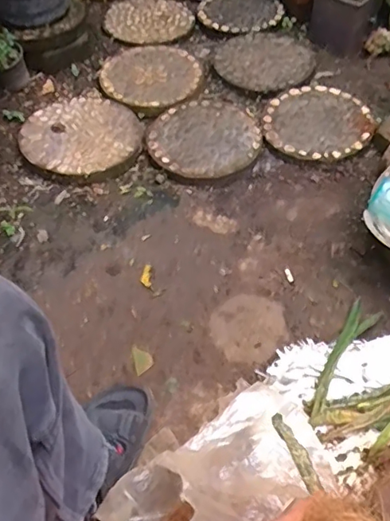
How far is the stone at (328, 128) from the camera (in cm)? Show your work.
Endpoints: (263, 113), (374, 132)
Actual size ~ 25.8 cm
Size in pixels = sqrt((374 - 263)**2 + (132 - 113)**2) = 113 px
Focal length ~ 520 px
Distance = focal length * actual size / size in pixels = 520 * 25.8 / 113 = 118.7 cm
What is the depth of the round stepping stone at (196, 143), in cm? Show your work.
Endpoints: (145, 138), (262, 138)
Actual size ~ 25.8 cm
Size in pixels = 262 - 145 = 117 px
Distance = focal length * actual size / size in pixels = 520 * 25.8 / 117 = 114.7 cm
